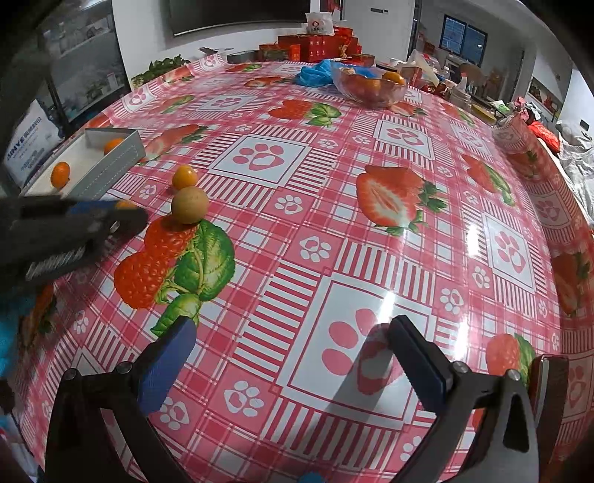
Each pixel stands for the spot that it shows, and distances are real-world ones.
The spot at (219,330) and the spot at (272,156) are one hundred fifty-two millimetres apart.
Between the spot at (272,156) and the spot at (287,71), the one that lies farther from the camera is the spot at (287,71).
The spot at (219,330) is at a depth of one hundred twelve millimetres.
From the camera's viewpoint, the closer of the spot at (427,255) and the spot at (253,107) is the spot at (427,255).
